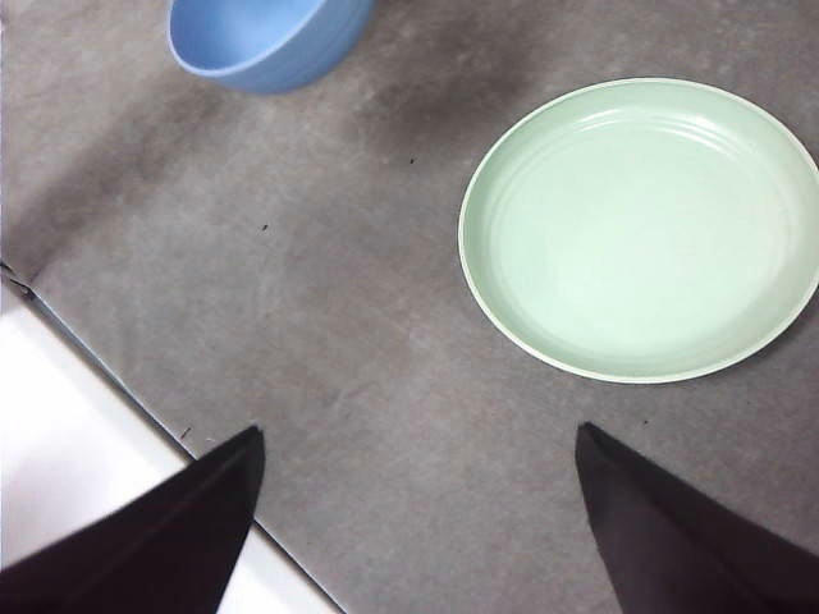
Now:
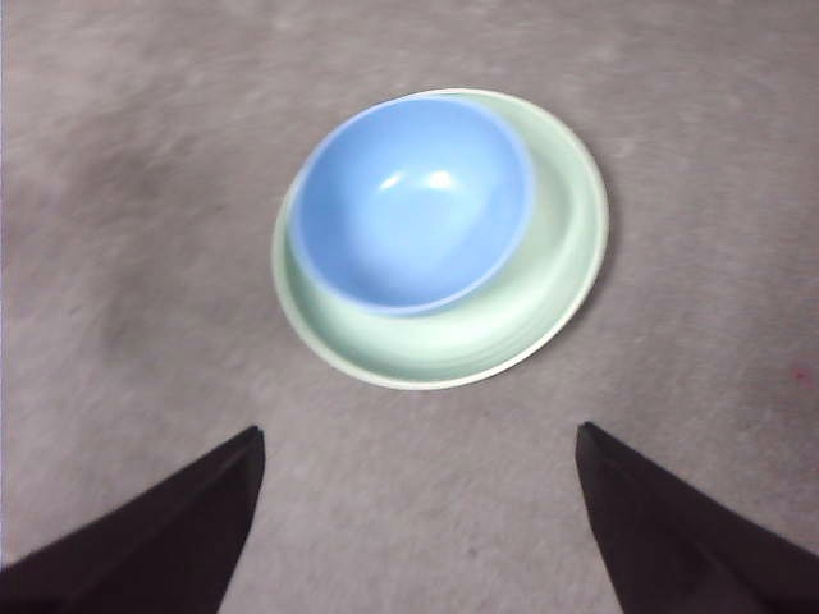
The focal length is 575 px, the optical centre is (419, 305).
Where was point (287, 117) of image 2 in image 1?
[493, 82]
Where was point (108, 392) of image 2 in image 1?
[281, 307]
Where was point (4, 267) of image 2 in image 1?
[211, 177]
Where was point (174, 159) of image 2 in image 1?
[378, 106]
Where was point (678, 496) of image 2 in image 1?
on the gripper
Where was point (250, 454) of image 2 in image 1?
on the gripper
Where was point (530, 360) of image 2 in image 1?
[702, 376]
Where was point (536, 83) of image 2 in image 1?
[769, 90]
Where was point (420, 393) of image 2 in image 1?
[574, 380]
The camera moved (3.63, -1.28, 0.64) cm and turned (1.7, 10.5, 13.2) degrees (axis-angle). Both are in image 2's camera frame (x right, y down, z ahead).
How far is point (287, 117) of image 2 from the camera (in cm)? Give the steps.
Same point in image 1: (493, 82)
Lens distortion: small
Without the rotation = (493, 82) rotated by (-1.7, -10.5, -13.2) degrees = (337, 102)
Shift in x = 337 - 287 = 50 px
Pixels from centre = 337 - 419 = -82 px
Depth = (focal length * move right - pixels from centre * move ahead) / shift = (575 * 3.63 - (-82) * 0.64) / 50 = (2087.25 - (-52.48)) / 50 = 2139.73 / 50 = 42.8 cm
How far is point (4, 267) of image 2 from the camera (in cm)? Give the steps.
Same point in image 1: (211, 177)
Lens distortion: small
Without the rotation = (211, 177) rotated by (-1.7, -10.5, -13.2) degrees = (59, 252)
Shift in x = 59 - 4 = 55 px
Pixels from centre = 59 - 419 = -360 px
Depth = (focal length * move right - pixels from centre * move ahead) / shift = (575 * 3.63 - (-360) * 0.64) / 55 = (2087.25 - (-230.4)) / 55 = 2317.65 / 55 = 42.1 cm
